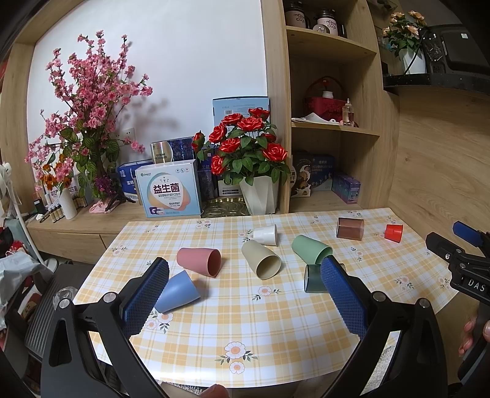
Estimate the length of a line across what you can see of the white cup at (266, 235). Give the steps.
Real size ≈ 7.5 cm
Edges: (252, 235), (277, 235)
Apparent size = 277 − 252 = 25 px
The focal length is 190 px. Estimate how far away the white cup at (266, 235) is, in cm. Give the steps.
Distance = focal length × real size ÷ apparent size = 190 × 7.5 ÷ 25 = 57.0 cm
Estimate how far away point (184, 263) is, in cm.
45.5
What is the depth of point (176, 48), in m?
0.72
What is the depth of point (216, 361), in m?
0.25
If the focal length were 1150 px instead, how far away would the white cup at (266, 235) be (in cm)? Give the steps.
Distance = focal length × real size ÷ apparent size = 1150 × 7.5 ÷ 25 = 345.0 cm
